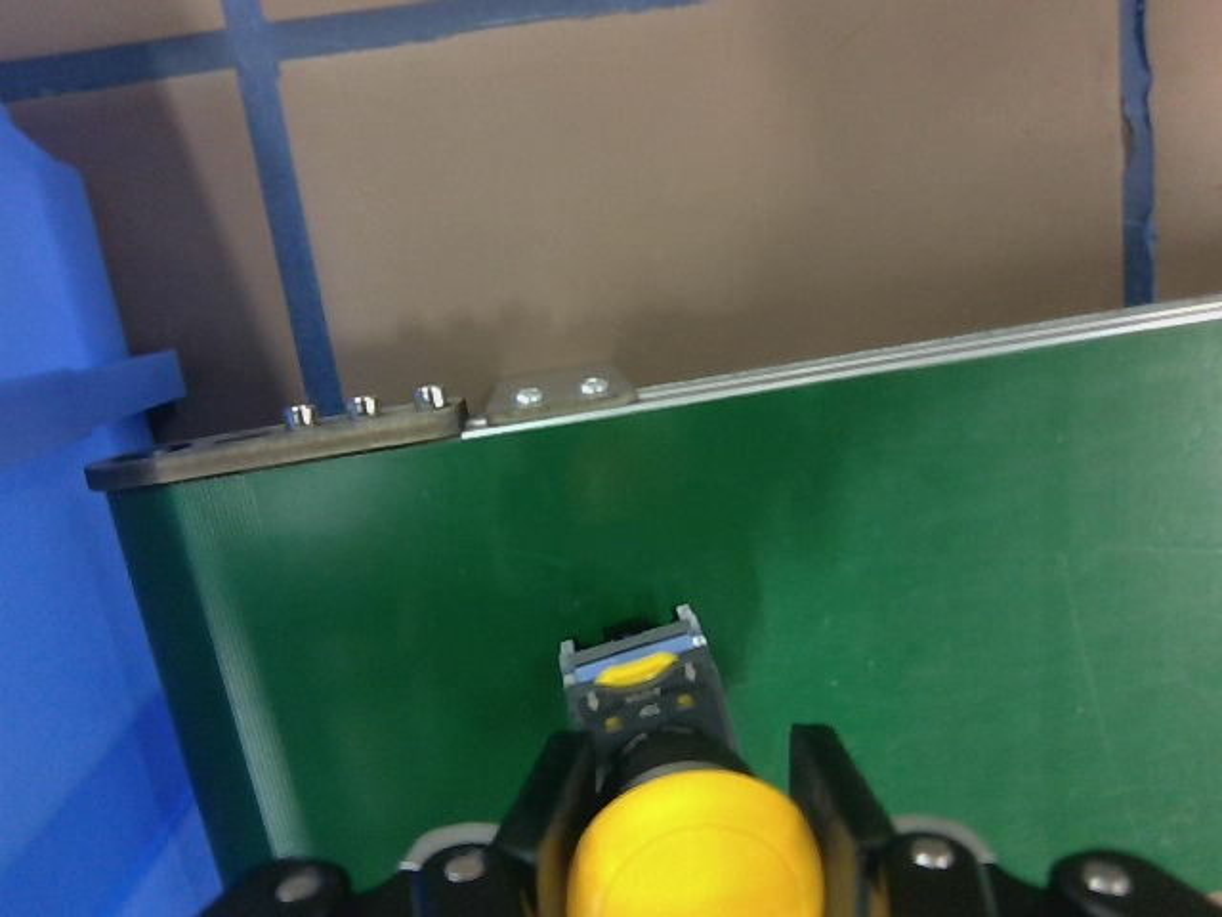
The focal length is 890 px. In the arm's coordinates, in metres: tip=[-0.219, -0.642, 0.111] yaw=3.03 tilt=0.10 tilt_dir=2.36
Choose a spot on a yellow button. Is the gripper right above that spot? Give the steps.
Yellow button: at (697, 841)
Going straight down, the gripper lands at: (657, 680)
Gap right in the image ~ -0.003 m
Gap up in the image ~ 0.011 m (measured in the arm's xy plane; from this camera angle, the point appears below the landing spot)
Image right, in the arm's axes = (cos(yaw), sin(yaw)) = (cos(3.03), sin(3.03)) = (-0.994, 0.111)
Image up, in the arm's axes = (-sin(yaw), cos(yaw)) = (-0.111, -0.994)
Move = gap right * image right + gap up * image up = -0.003 * (-0.994, 0.111) + 0.011 * (-0.111, -0.994) = (0.002, -0.011) m
New position = tip + move = (-0.219, -0.642) + (0.002, -0.011) = (-0.217, -0.653) m
Distance to move = sqrt(0.002**2 + (-0.011)**2) = 0.011 m
Lined up (within 0.02 m)? 0.011 < 0.02, so yes
